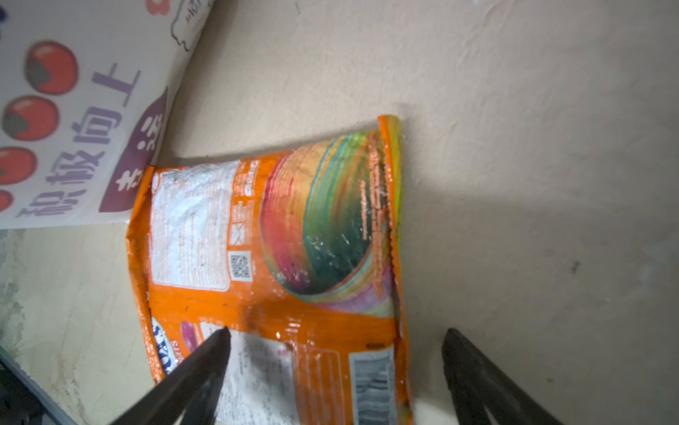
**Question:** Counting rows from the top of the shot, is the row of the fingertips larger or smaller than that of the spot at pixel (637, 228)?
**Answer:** Larger.

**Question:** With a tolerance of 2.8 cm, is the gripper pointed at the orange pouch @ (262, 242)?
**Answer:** No.

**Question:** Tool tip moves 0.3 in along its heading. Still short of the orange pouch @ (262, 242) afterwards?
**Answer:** Yes.

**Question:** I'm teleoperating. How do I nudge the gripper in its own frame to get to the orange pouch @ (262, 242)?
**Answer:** 2.8 cm left; 3.4 cm up; 1.8 cm forward.

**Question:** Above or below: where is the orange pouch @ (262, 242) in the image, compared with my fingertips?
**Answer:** Above.

